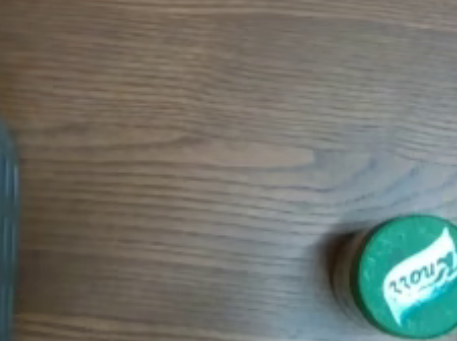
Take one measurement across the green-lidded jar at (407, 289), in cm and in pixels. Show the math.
Actual size ~ 6.2 cm
Edge pixels: (407, 216), (407, 337)
Apparent size = 337 - 216 = 121 px
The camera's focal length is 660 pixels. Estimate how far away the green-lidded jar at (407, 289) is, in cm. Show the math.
Distance = focal length * actual size / apparent size = 660 * 6.2 / 121 = 33.8 cm
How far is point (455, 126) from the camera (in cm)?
43.1
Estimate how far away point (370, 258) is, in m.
0.337
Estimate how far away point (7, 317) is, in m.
0.373
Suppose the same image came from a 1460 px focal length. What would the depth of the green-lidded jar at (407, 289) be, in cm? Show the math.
Distance = focal length * actual size / apparent size = 1460 * 6.2 / 121 = 74.8 cm
